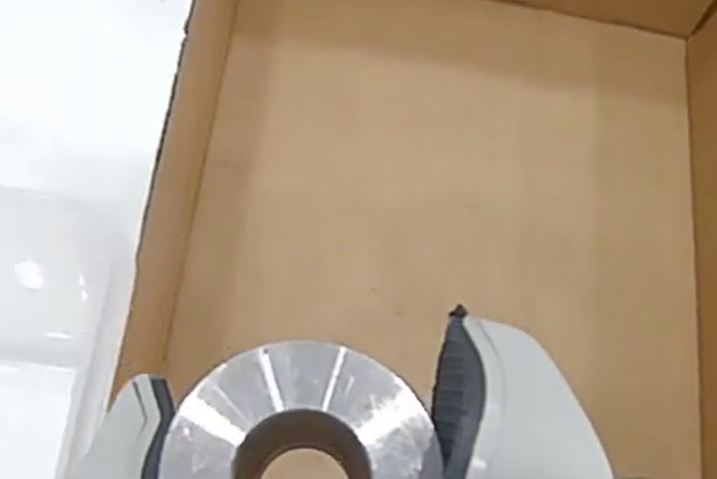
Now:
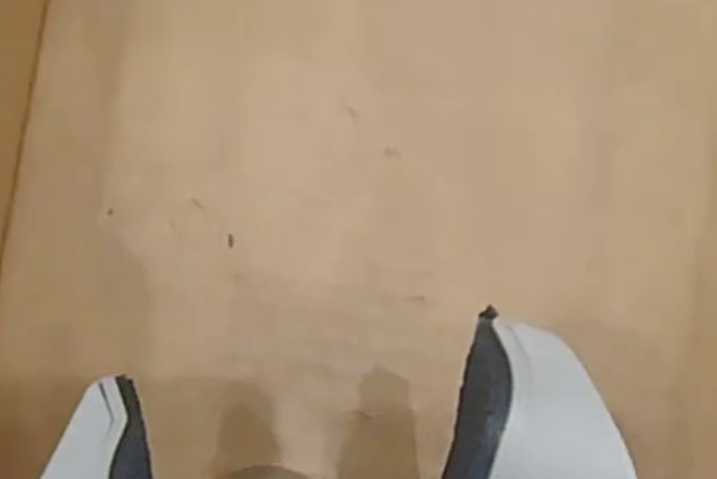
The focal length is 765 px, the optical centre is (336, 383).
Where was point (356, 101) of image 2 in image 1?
[377, 283]
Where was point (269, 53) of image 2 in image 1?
[323, 256]
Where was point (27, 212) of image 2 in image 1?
[175, 348]
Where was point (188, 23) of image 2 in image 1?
[274, 239]
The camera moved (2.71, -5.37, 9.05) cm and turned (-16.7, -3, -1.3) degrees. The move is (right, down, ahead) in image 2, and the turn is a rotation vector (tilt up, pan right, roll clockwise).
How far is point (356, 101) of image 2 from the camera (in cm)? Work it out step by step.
In image 1: (377, 283)
Lens distortion: small
With the camera's turn undone = (377, 283) rotated by (16.7, 3, 1.3) degrees = (428, 41)
Parallax in x = 428 - 356 = 72 px
Pixels from centre = 428 - 336 = 92 px
Depth = (focal length * move right - pixels from centre * move ahead) / parallax = (765 * 2.71 - 92 * 9.05) / 72 = (2073.15 - 832.6) / 72 = 1240.55 / 72 = 17.2 cm
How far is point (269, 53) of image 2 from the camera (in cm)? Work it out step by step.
In image 1: (323, 256)
Lens distortion: small
With the camera's turn undone = (323, 256) rotated by (16.7, 3, 1.3) degrees = (370, 8)
Parallax in x = 370 - 269 = 101 px
Pixels from centre = 370 - 336 = 34 px
Depth = (focal length * move right - pixels from centre * move ahead) / parallax = (765 * 2.71 - 34 * 9.05) / 101 = (2073.15 - 307.7) / 101 = 1765.45 / 101 = 17.5 cm
